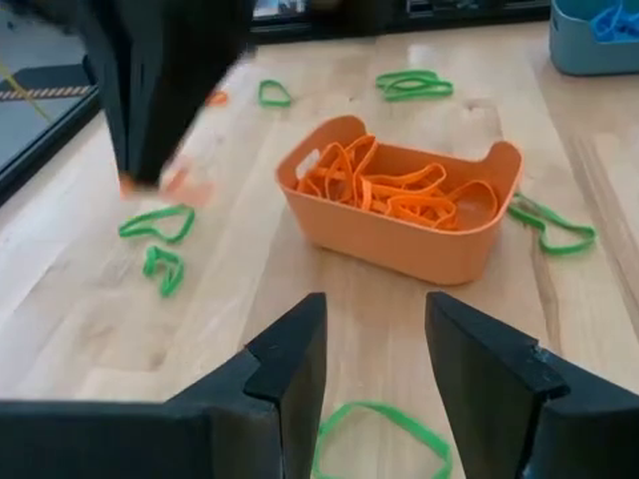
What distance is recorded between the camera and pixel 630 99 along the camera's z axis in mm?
401

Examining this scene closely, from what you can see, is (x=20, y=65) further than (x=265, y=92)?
Yes

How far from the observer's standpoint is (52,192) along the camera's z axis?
0.446m

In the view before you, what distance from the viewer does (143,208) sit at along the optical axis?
0.400m

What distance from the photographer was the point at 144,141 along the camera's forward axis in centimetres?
17.7

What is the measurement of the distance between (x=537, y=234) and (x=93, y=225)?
0.369 m

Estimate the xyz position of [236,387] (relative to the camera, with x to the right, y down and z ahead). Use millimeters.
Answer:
(-12, 21, 62)

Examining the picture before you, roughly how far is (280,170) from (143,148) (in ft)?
0.432

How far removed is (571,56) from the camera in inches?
17.01

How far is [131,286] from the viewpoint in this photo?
33.0cm

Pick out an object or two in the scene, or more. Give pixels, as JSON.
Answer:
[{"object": "green band", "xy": [376, 433]}]

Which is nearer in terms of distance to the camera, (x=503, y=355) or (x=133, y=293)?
(x=503, y=355)

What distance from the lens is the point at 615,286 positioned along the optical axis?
259 millimetres

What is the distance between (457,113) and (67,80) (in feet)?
11.316

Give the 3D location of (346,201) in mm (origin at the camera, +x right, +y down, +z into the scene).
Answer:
(20, -27, 314)

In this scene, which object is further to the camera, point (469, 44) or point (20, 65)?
point (20, 65)

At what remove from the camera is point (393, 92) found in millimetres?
482

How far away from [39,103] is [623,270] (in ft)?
11.438
